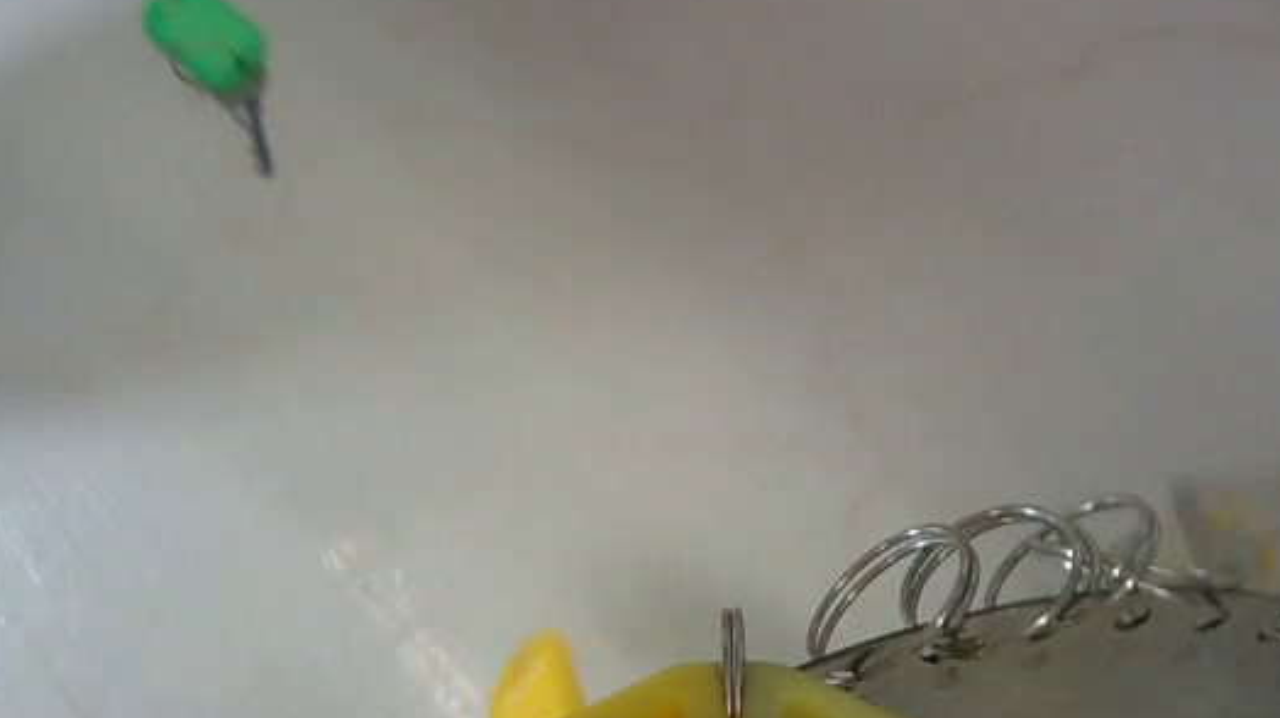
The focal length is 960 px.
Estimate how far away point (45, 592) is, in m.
0.259
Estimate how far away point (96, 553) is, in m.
0.258
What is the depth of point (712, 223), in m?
0.238
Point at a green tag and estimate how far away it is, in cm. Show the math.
Position in the image: (199, 30)
Endpoints: (179, 72), (231, 7)
Span in pixels = sqrt((231 - 179)**2 + (72 - 7)**2) = 83 px
Real span ~ 2.4 cm
Depth = focal length * real span / span in pixels = 960 * 2.4 / 83 = 27.8 cm
